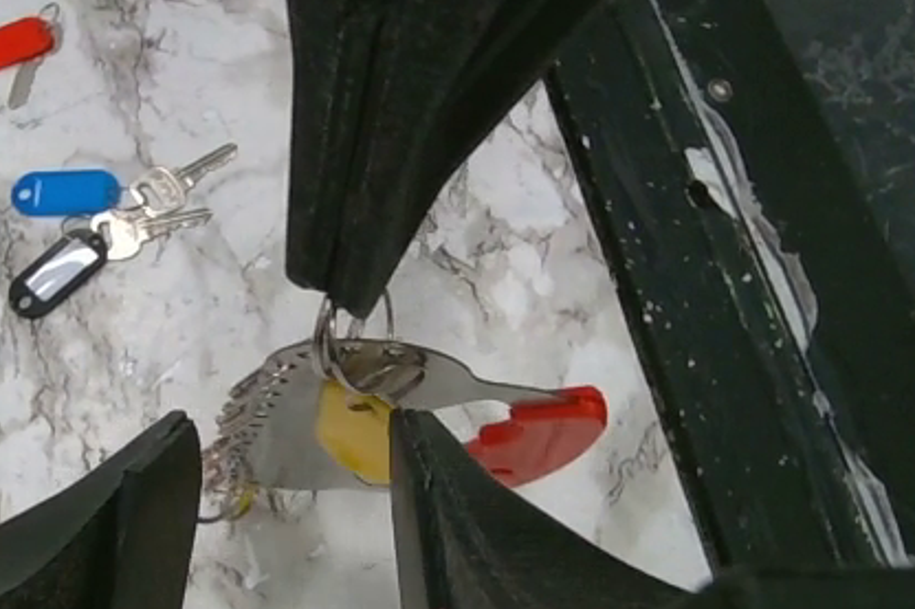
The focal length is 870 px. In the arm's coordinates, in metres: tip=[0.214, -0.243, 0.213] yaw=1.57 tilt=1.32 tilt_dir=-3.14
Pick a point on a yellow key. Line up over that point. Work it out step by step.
Yellow key: at (350, 427)
Going straight down, the gripper lands at: (314, 596)
Gap right in the picture ≈ 0.010 m
Gap up in the picture ≈ 0.011 m
Picture right, in the arm's axes = (cos(yaw), sin(yaw)) = (cos(1.57), sin(1.57)) = (0.001, 1.000)
Picture up, in the arm's axes = (-sin(yaw), cos(yaw)) = (-1.000, 0.001)
Move = gap right · picture right + gap up · picture up = 0.010 · (0.001, 1.000) + 0.011 · (-1.000, 0.001) = (-0.011, 0.010) m
New position = tip + move = (0.214, -0.243) + (-0.011, 0.010) = (0.203, -0.233) m
Distance to move = √((-0.011)² + 0.010²) = 0.015 m
Lined up to begin with (within 0.02 m)? 0.015 < 0.02, so yes
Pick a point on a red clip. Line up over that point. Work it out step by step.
Red clip: at (16, 42)
Going straight down, the gripper lands at: (314, 596)
Gap right in the picture ≈ -0.144 m
Gap up in the picture ≈ 0.255 m
Picture right, in the arm's axes = (cos(yaw), sin(yaw)) = (cos(1.57), sin(1.57)) = (0.001, 1.000)
Picture up, in the arm's axes = (-sin(yaw), cos(yaw)) = (-1.000, 0.001)
Move = gap right · picture right + gap up · picture up = -0.144 · (0.001, 1.000) + 0.255 · (-1.000, 0.001) = (-0.255, -0.144) m
New position = tip + move = (0.214, -0.243) + (-0.255, -0.144) = (-0.041, -0.387) m
Distance to move = √((-0.255)² + (-0.144)²) = 0.293 m
Lined up to begin with (within 0.02 m)? 0.293 ≥ 0.02, so no
